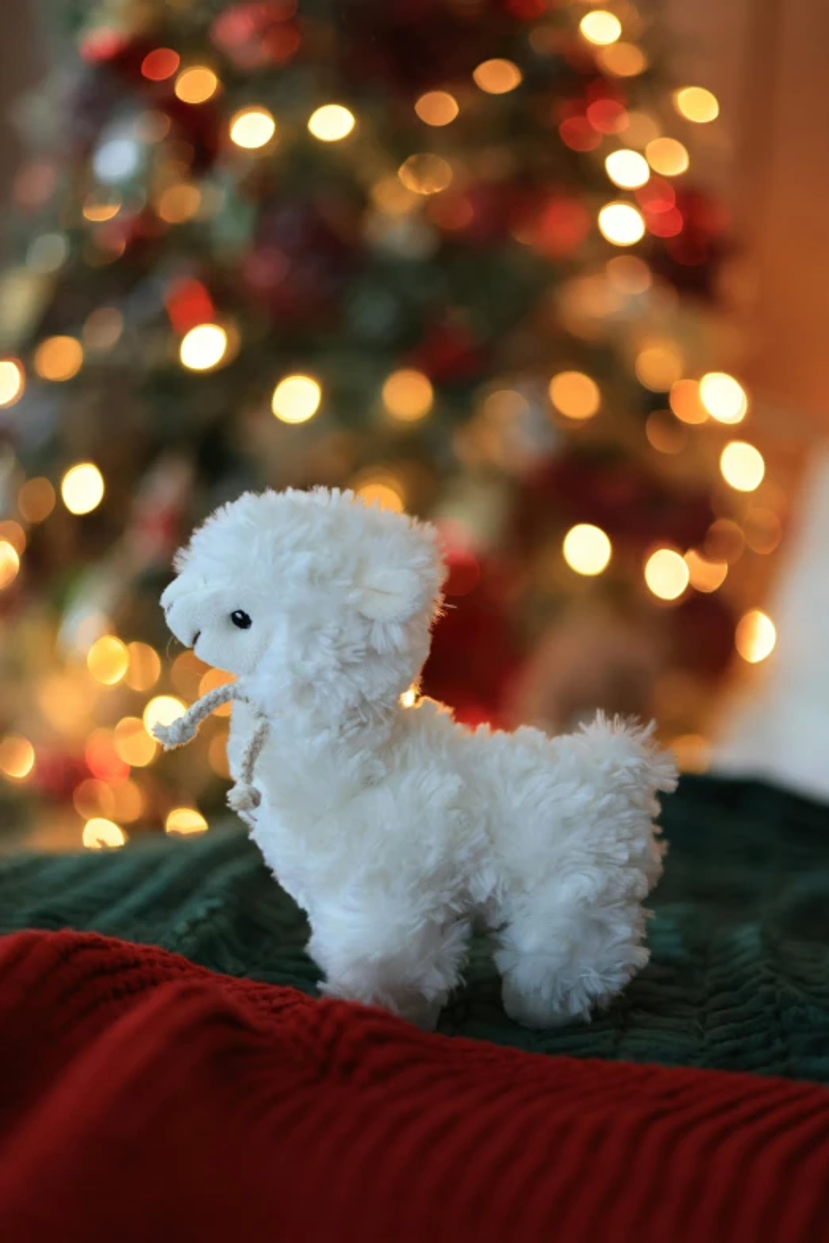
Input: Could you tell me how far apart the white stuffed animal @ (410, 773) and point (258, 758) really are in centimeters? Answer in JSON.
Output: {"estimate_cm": 4.6}
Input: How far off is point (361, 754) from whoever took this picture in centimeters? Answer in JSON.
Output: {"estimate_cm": 53.7}
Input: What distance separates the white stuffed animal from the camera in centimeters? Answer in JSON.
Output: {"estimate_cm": 53.9}
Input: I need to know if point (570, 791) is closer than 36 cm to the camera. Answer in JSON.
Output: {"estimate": false}
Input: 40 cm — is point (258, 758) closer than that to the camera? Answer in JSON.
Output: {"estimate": false}
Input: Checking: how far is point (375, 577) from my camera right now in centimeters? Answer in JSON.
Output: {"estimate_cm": 52.3}
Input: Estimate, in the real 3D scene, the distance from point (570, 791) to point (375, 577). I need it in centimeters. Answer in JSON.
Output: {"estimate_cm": 8.6}
